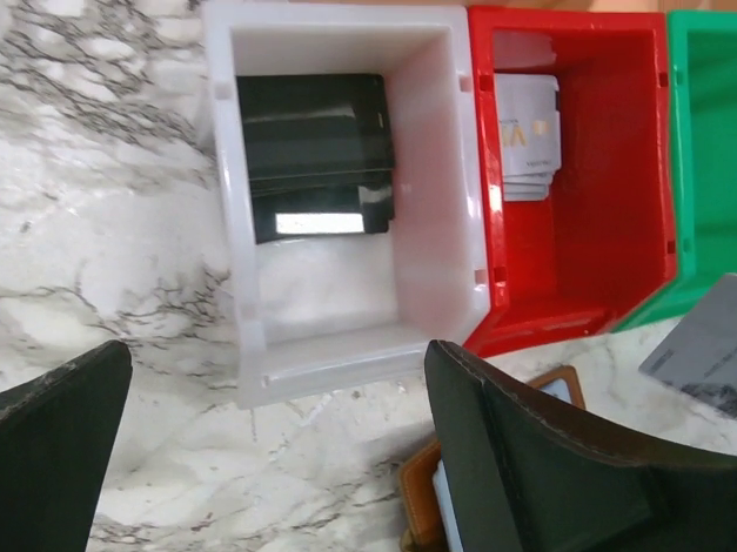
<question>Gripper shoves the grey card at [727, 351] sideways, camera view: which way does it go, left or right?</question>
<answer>right</answer>
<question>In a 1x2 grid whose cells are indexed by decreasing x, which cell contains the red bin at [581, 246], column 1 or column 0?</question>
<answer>column 0</answer>
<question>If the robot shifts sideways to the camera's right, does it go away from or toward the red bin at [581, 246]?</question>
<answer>toward</answer>
